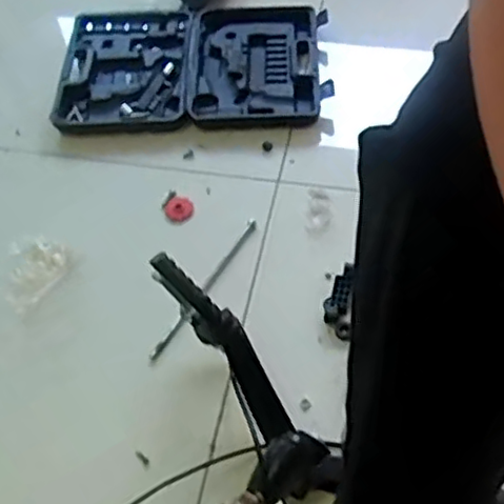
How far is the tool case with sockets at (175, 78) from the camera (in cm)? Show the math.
Opposite edges: (55, 92), (332, 83)
Physical size ≈ 41.2 cm
Apparent size = √((332 - 55)² + (92 - 83)²) = 277 px
Focal length ≈ 680 px
Depth = focal length · physical size / apparent size = 680 · 41.2 / 277 = 101.1 cm
